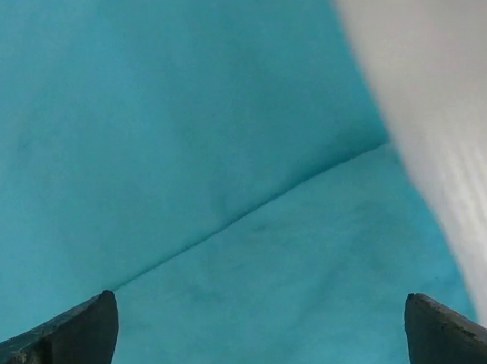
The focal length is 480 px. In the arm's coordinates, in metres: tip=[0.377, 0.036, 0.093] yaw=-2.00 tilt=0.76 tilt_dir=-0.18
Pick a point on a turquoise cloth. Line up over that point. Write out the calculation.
Turquoise cloth: at (61, 114)
Spot straight below the gripper: (301, 260)
Gap right in the picture ≈ -0.119 m
Gap up in the picture ≈ 0.068 m
Picture right, in the arm's axes = (cos(yaw), sin(yaw)) = (cos(-2.00), sin(-2.00)) = (-0.416, -0.909)
Picture up, in the arm's axes = (-sin(yaw), cos(yaw)) = (0.909, -0.416)
Move = gap right × picture right + gap up × picture up = -0.119 × (-0.416, -0.909) + 0.068 × (0.909, -0.416) = (0.111, 0.080) m
New position = tip + move = (0.377, 0.036) + (0.111, 0.080) = (0.488, 0.116) m
Distance to move = √(0.111² + 0.080²) = 0.137 m
Already lined up (within 0.02 m)? 0.137 ≥ 0.02, so no
